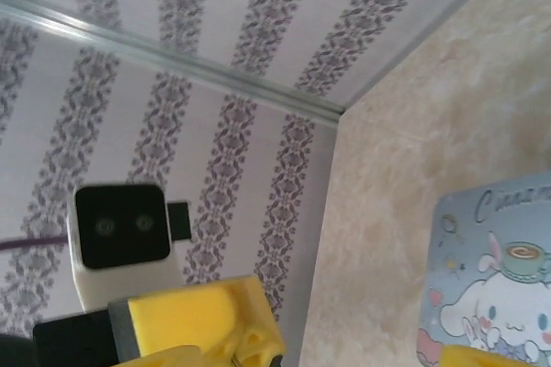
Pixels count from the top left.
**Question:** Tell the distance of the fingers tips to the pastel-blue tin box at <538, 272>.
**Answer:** 16.5 cm

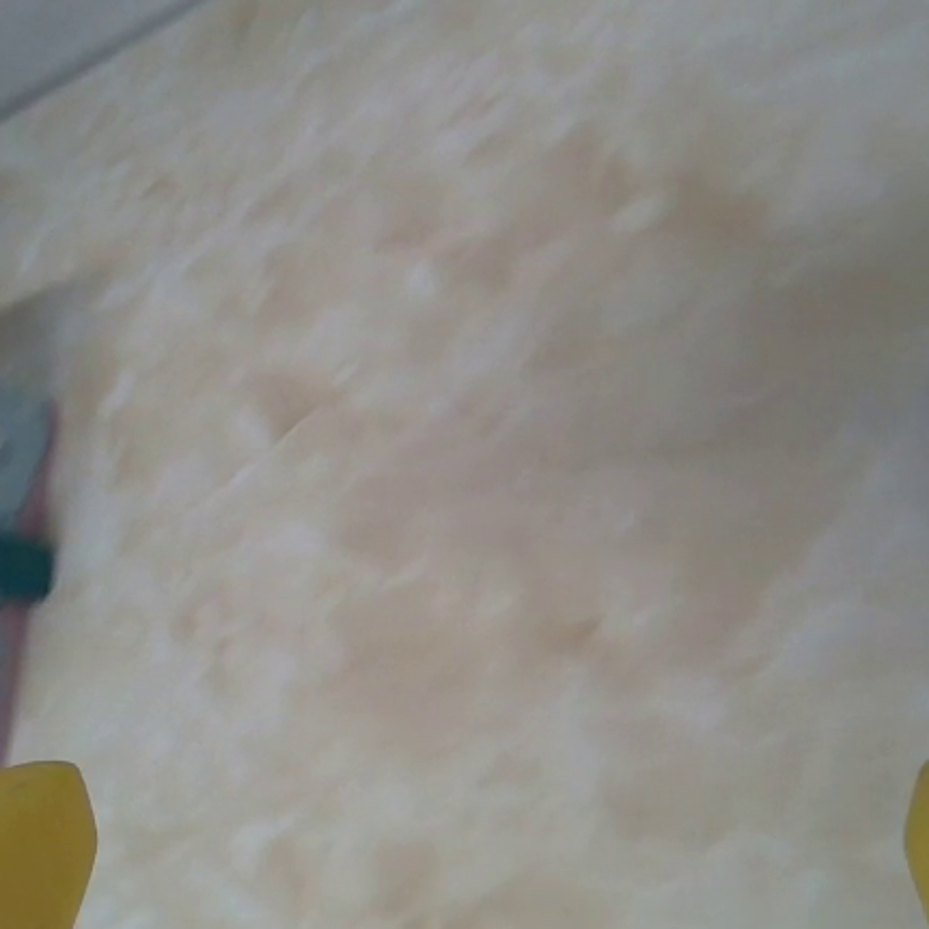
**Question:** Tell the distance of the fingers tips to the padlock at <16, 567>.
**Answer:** 31.3 cm

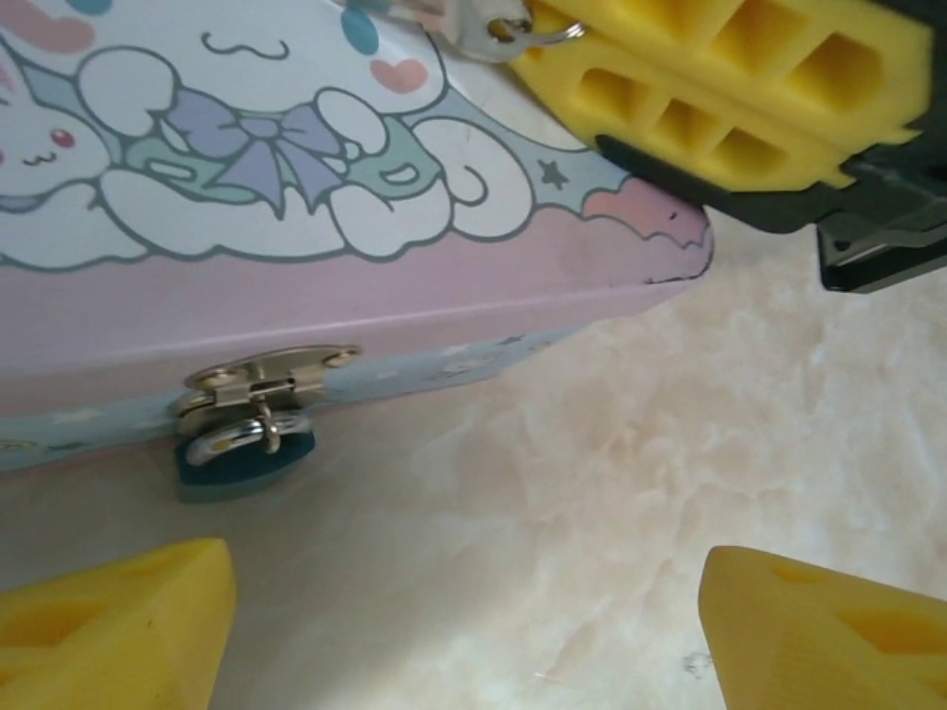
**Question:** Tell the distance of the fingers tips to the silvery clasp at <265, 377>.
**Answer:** 4.4 cm

